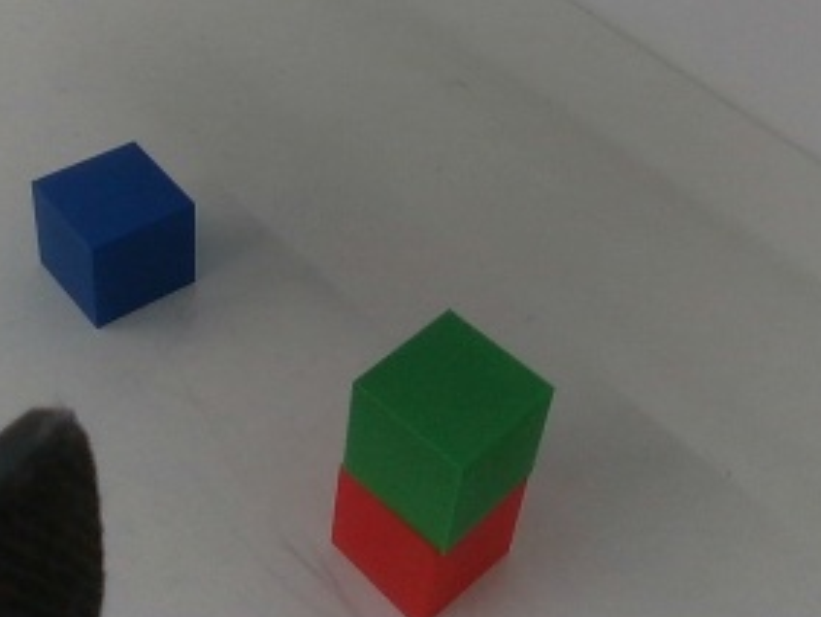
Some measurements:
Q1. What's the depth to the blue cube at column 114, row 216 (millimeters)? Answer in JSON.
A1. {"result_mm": 564}

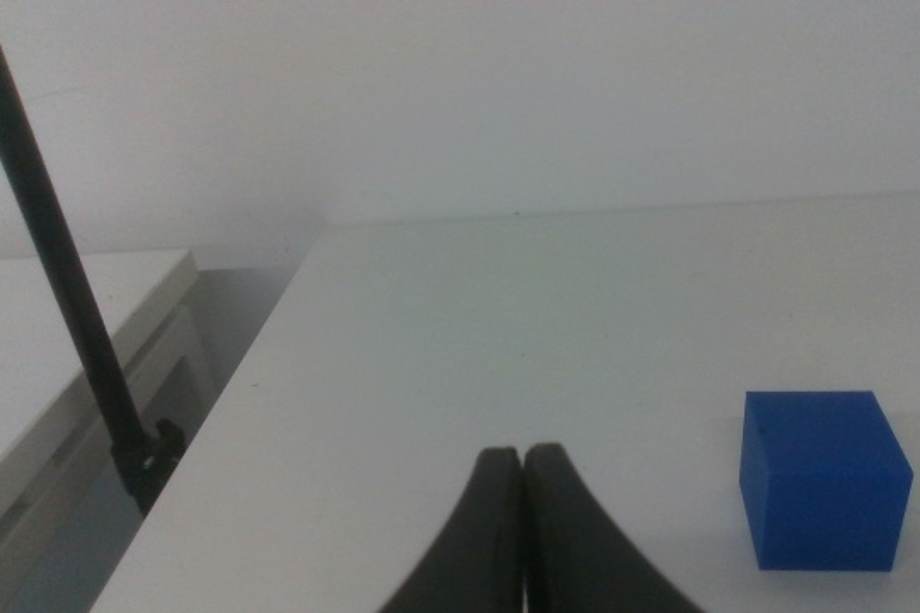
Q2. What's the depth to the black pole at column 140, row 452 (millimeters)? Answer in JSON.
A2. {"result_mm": 467}

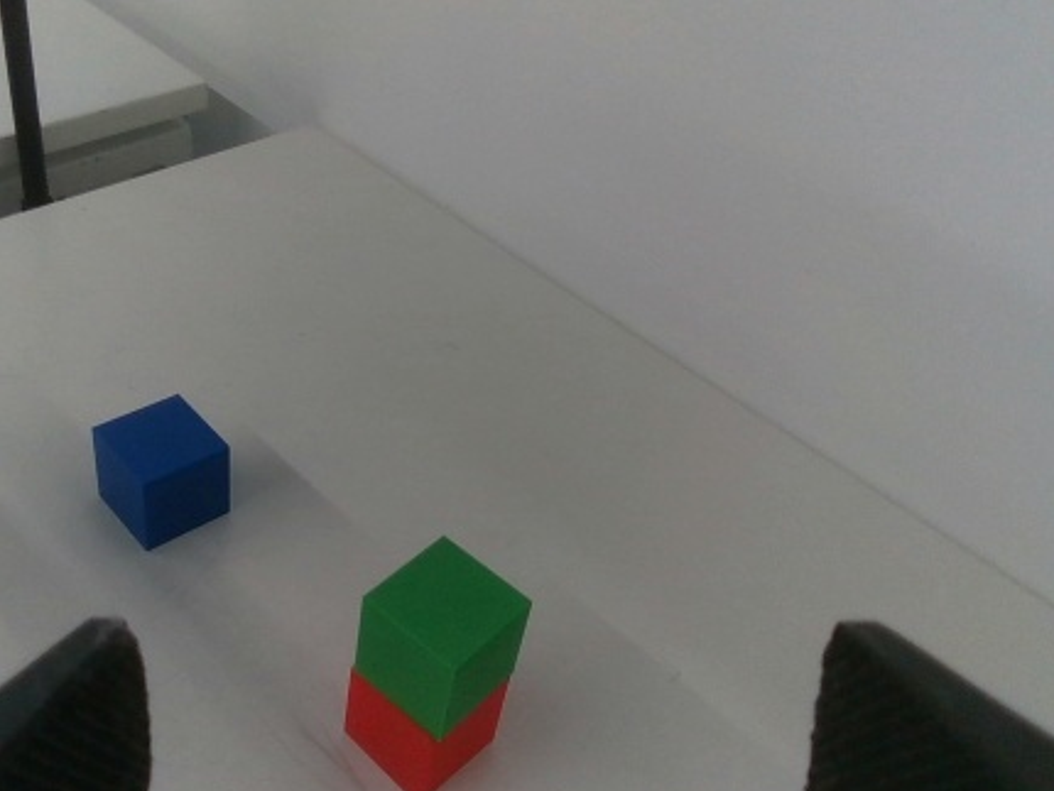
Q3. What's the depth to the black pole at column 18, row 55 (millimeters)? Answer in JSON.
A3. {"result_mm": 775}

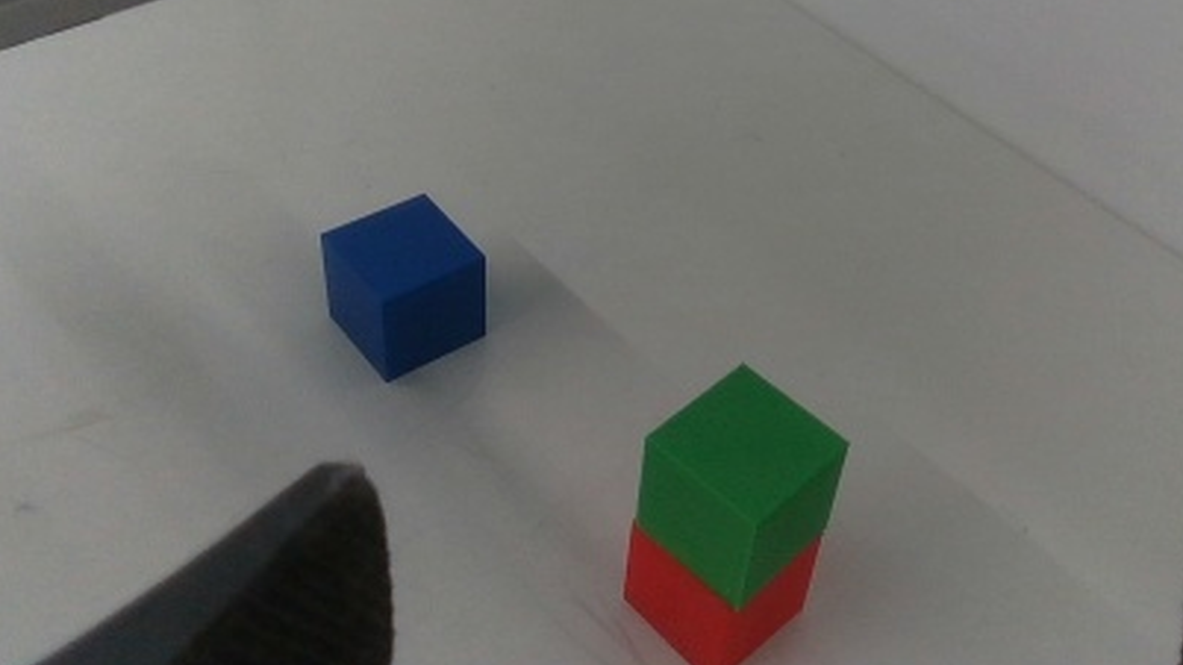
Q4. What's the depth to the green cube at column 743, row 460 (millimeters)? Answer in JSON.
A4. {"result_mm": 445}

